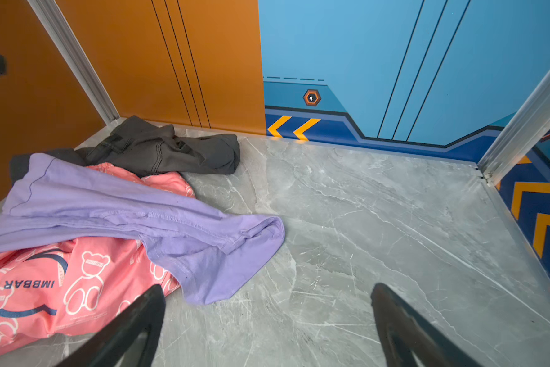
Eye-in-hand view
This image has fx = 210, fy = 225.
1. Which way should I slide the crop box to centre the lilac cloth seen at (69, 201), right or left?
Left.
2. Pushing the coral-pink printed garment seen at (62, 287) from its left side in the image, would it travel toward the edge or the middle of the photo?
The middle.
